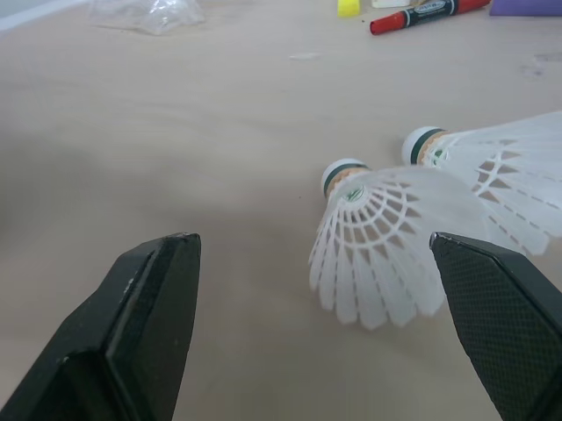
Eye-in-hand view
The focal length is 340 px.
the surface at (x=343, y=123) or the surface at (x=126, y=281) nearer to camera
the surface at (x=126, y=281)
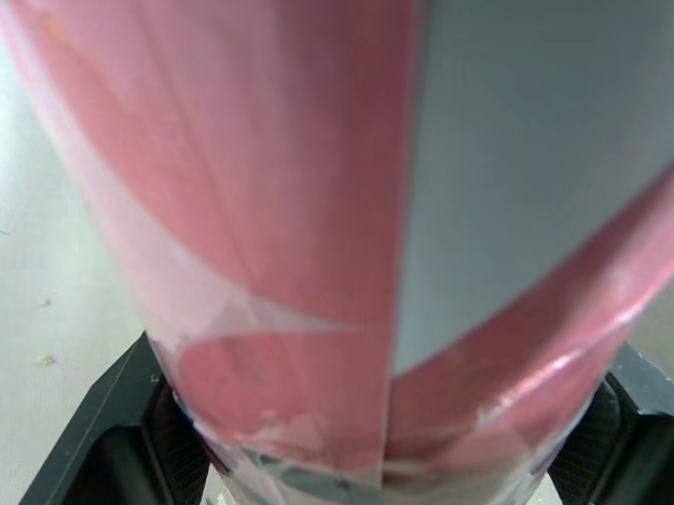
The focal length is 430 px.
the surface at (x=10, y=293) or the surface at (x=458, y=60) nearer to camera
the surface at (x=458, y=60)
